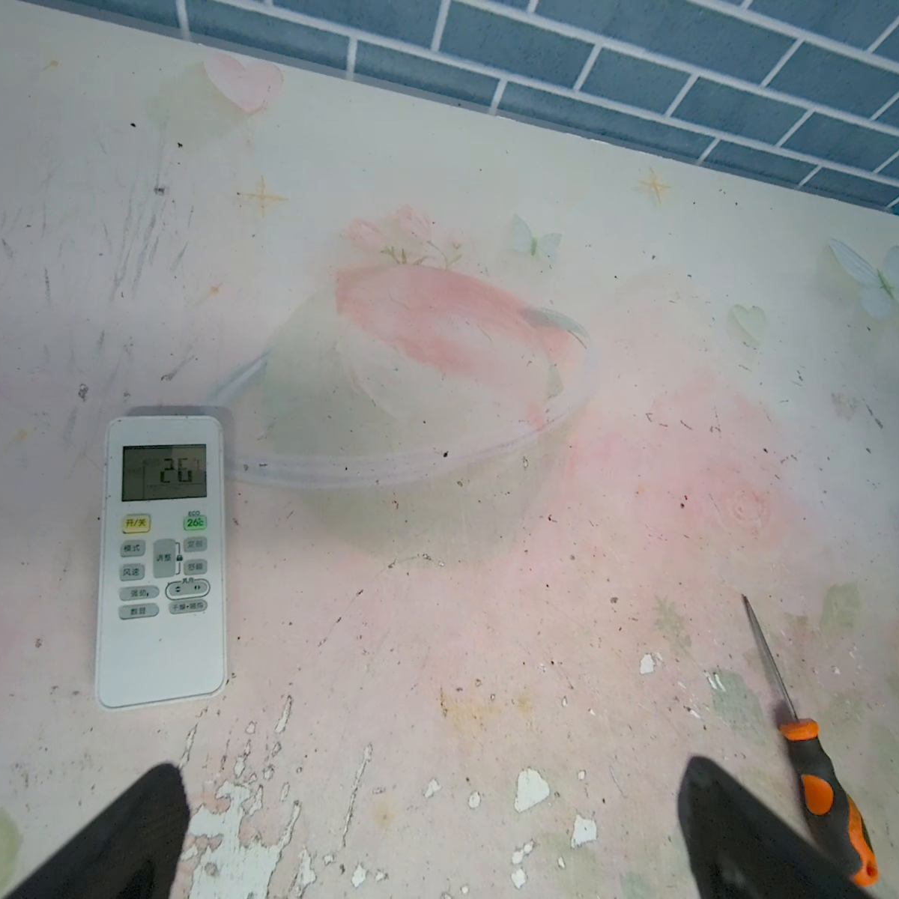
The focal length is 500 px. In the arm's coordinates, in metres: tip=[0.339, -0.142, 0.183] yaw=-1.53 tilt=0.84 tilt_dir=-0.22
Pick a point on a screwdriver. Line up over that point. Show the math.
Screwdriver: at (833, 816)
Going straight down, the gripper lands at: (326, 719)
Offset right in the picture ≈ 0.286 m
Offset up in the picture ≈ -0.053 m
Picture right, in the arm's axes = (cos(yaw), sin(yaw)) = (cos(-1.53), sin(-1.53)) = (0.041, -0.999)
Picture up, in the arm's axes = (-sin(yaw), cos(yaw)) = (0.999, 0.041)
Move = offset right * picture right + offset up * picture up = 0.286 * (0.041, -0.999) + (-0.053) * (0.999, 0.041) = (-0.041, -0.288) m
New position = tip + move = (0.339, -0.142) + (-0.041, -0.288) = (0.298, -0.430) m
Distance to move = sqrt((-0.041)^2 + (-0.288)^2) = 0.291 m
Lined up before moving (within 0.02 m)? 0.291 >= 0.02, so no
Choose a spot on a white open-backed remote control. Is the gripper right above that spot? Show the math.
White open-backed remote control: at (164, 510)
Going straight down, the gripper lands at: (326, 719)
Offset right in the picture ≈ -0.085 m
Offset up in the picture ≈ 0.092 m
Picture right, in the arm's axes = (cos(yaw), sin(yaw)) = (cos(-1.53), sin(-1.53)) = (0.041, -0.999)
Picture up, in the arm's axes = (-sin(yaw), cos(yaw)) = (0.999, 0.041)
Move = offset right * picture right + offset up * picture up = -0.085 * (0.041, -0.999) + 0.092 * (0.999, 0.041) = (0.088, 0.089) m
New position = tip + move = (0.339, -0.142) + (0.088, 0.089) = (0.427, -0.053) m
Distance to move = sqrt(0.088^2 + 0.089^2) = 0.125 m
Lined up (within 0.02 m)? 0.125 >= 0.02, so no
